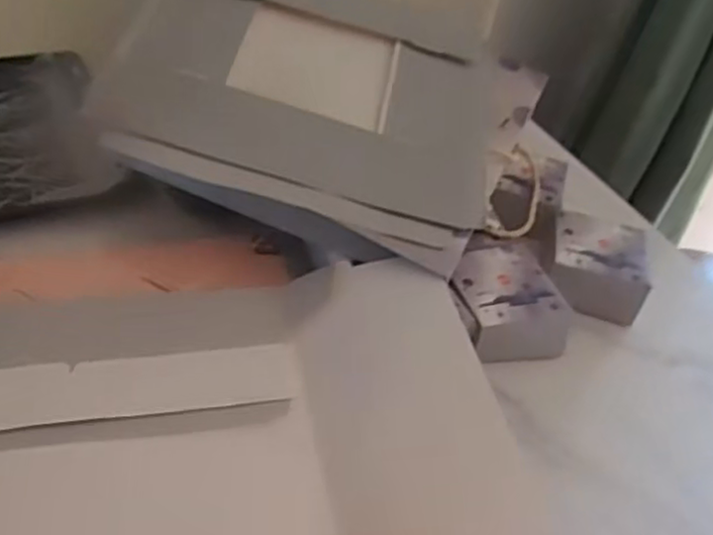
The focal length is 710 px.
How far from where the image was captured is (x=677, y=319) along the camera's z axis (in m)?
0.645

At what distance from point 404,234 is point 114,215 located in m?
0.267

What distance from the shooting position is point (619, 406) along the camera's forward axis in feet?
1.926

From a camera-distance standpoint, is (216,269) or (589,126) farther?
(589,126)

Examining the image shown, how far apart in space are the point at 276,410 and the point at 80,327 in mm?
168

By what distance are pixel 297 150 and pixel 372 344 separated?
0.655 ft

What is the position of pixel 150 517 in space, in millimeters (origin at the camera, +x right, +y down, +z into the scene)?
(-129, 156, 437)

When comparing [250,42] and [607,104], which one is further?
[607,104]

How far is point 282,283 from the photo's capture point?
57.7 cm

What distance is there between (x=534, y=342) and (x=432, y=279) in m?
0.101

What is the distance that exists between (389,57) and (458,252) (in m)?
0.243

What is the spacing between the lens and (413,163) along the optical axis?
0.646 metres

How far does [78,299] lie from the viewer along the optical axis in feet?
1.833

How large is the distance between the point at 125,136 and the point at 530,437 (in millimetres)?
405

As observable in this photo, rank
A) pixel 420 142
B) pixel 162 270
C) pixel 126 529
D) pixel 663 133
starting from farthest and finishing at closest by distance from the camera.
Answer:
1. pixel 663 133
2. pixel 420 142
3. pixel 162 270
4. pixel 126 529

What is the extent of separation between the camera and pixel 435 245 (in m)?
0.586

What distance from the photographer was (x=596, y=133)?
160.2 centimetres

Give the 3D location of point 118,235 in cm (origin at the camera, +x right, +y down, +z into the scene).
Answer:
(-21.2, -2.9, 62.2)

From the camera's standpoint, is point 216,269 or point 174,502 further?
point 216,269

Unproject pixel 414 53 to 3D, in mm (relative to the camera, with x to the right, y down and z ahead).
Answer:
(59, -219, 730)

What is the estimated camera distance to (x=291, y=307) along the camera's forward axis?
0.555m

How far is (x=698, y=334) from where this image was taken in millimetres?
639

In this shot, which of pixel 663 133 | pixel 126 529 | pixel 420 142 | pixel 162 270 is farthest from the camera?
pixel 663 133
